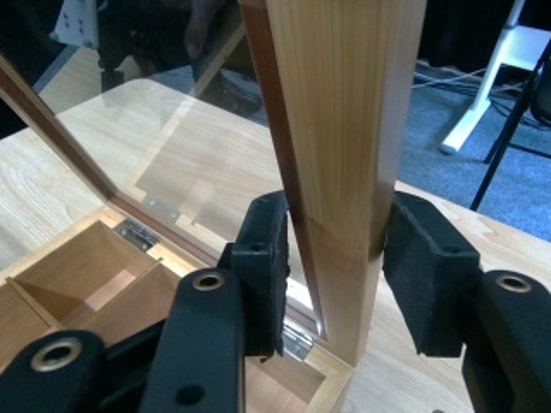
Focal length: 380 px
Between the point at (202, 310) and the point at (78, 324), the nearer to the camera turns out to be the point at (202, 310).
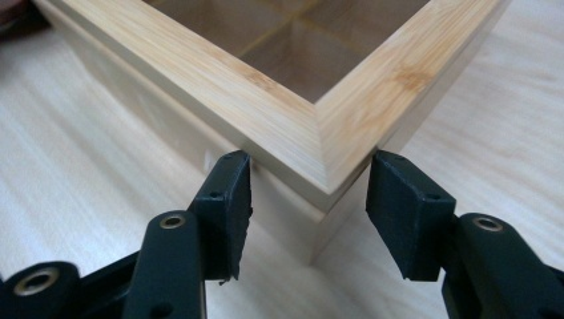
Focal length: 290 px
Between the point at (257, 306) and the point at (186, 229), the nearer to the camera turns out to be the point at (186, 229).
